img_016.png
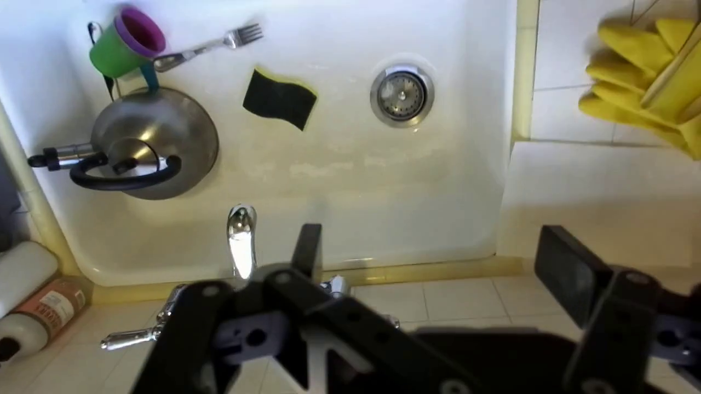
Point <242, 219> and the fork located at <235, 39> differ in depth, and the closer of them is point <242, 219>.
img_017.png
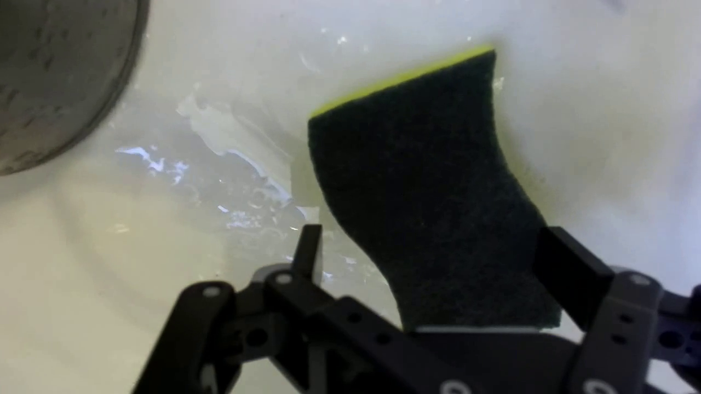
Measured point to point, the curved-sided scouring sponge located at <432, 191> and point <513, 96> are 5 cm apart.
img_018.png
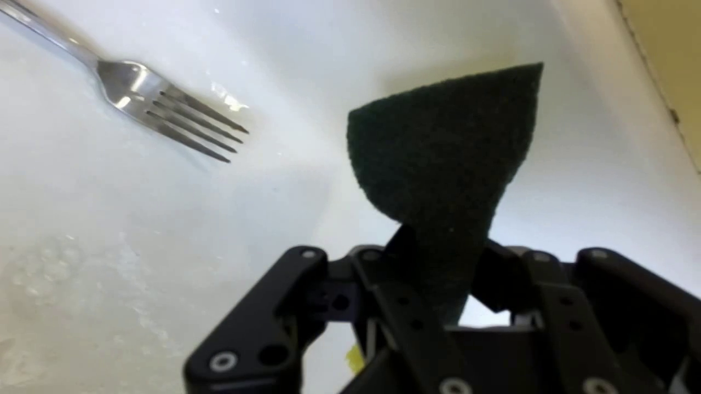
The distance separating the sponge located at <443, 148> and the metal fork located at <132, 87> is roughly 17 cm.
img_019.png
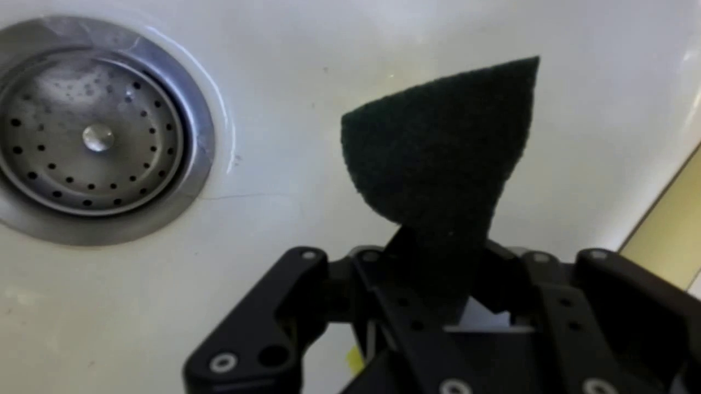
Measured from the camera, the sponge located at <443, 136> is 11 cm away.
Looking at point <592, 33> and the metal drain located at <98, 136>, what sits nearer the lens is the metal drain located at <98, 136>.
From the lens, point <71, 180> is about 21 cm away.
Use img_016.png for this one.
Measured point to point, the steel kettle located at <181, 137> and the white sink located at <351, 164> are 30 cm apart.
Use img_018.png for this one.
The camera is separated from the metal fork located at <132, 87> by 21 cm.
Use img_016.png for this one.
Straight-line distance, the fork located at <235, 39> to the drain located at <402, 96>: 30 cm.
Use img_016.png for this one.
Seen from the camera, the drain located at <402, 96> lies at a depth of 71 cm.
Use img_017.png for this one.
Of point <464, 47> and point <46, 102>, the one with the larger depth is point <464, 47>.
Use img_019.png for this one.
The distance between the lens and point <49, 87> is 20 cm.
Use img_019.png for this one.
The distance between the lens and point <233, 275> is 24 cm.
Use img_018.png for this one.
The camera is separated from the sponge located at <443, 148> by 12 cm.
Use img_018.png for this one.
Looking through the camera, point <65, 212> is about 20 cm away.
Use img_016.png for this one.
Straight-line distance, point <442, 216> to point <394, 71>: 27 cm.
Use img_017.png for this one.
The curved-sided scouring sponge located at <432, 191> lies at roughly 15 cm from the camera.
